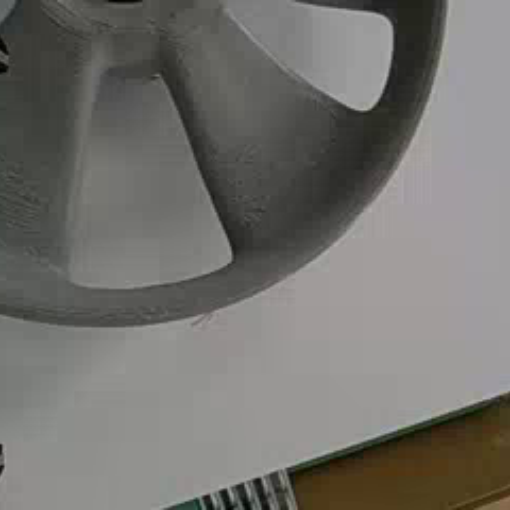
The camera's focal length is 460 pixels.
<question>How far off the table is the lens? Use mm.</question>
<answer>289</answer>
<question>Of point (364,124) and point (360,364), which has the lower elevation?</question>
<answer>point (360,364)</answer>
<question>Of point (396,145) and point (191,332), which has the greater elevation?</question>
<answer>point (396,145)</answer>
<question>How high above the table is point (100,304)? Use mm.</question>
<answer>112</answer>
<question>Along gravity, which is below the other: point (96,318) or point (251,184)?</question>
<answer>point (251,184)</answer>
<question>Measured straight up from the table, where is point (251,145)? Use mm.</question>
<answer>80</answer>
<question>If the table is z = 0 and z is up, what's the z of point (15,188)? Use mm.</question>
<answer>92</answer>
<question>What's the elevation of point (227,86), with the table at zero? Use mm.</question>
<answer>84</answer>
